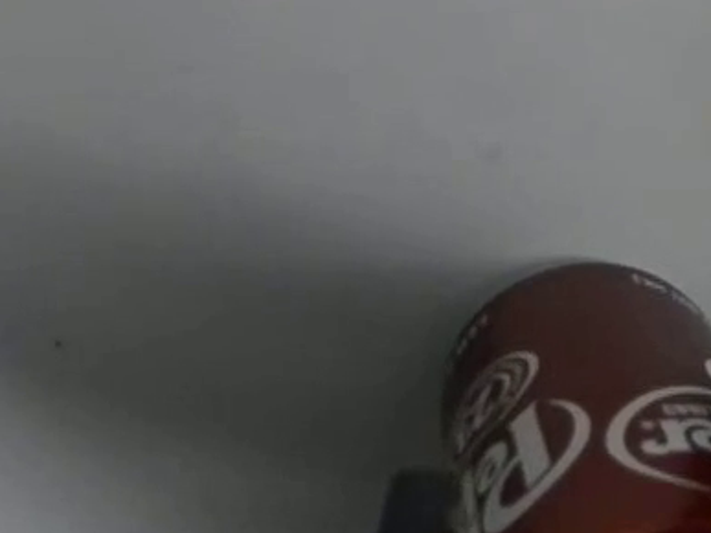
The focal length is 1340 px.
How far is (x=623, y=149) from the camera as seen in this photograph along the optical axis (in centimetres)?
24.9

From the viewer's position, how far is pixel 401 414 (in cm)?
26.9

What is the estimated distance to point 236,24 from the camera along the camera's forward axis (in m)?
0.245

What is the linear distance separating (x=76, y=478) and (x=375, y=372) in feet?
0.207

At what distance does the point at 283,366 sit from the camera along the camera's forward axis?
0.267m

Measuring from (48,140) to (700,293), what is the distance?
0.124 meters

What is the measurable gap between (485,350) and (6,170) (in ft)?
0.303

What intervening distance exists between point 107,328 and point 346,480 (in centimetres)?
5.5

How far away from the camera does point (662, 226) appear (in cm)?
25.3

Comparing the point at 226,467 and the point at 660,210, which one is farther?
the point at 226,467

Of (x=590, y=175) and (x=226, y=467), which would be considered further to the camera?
(x=226, y=467)

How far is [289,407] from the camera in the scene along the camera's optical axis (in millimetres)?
269

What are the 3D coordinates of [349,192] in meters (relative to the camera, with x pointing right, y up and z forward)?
(0.000, 0.014, 0.254)

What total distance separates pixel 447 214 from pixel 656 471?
0.088 meters

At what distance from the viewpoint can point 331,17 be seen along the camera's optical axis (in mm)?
244

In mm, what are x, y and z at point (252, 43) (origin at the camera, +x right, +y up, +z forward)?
(-17, 39, 247)

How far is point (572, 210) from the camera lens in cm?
25.3

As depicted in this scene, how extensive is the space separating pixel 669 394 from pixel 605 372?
0.012 meters

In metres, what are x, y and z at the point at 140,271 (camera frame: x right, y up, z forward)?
(-0.039, -0.001, 0.261)

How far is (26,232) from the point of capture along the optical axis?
0.260m
